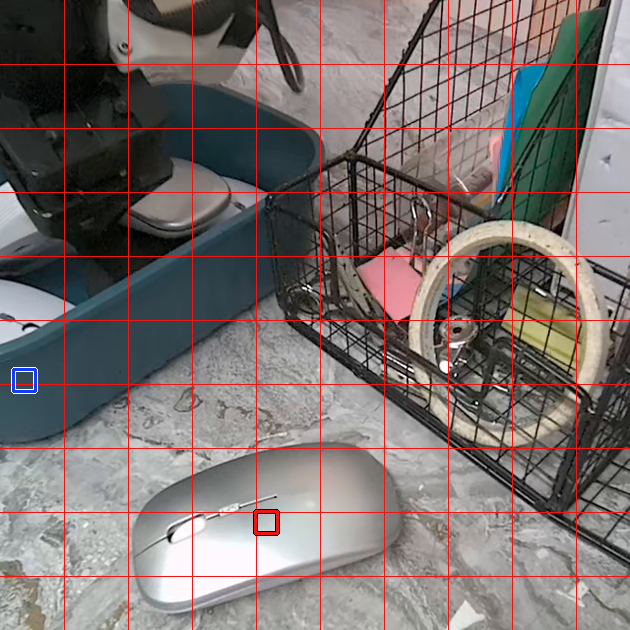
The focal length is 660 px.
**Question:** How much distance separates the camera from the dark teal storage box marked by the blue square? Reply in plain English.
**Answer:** It's roughly 291 millimeters from the lens.

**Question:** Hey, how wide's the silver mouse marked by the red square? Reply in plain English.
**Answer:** That'd be about 56 millimeters.

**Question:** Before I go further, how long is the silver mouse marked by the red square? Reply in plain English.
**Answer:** I'd put the silver mouse marked by the red square at 112 millimeters.

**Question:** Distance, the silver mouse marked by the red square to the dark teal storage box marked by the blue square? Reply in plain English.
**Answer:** It comes to 125 millimeters.

